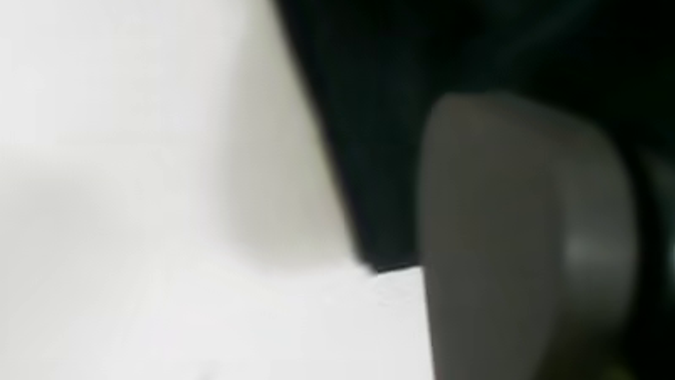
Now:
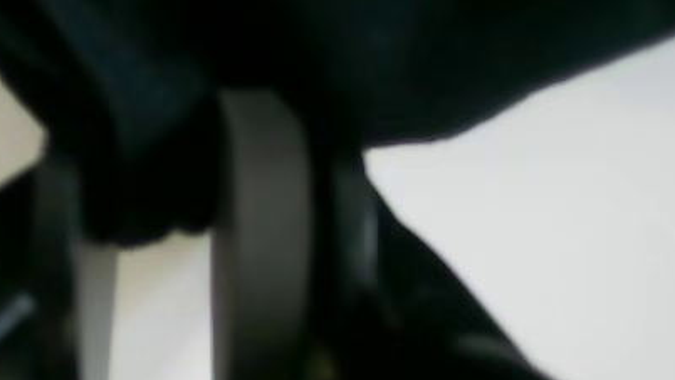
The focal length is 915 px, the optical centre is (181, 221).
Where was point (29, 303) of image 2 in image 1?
on the gripper
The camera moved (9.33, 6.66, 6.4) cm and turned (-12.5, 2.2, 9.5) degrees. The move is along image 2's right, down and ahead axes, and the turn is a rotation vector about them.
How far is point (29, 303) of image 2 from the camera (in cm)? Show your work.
Match in image 1: it moves with the camera, so can't triangulate
Depth ~ 8.8 cm
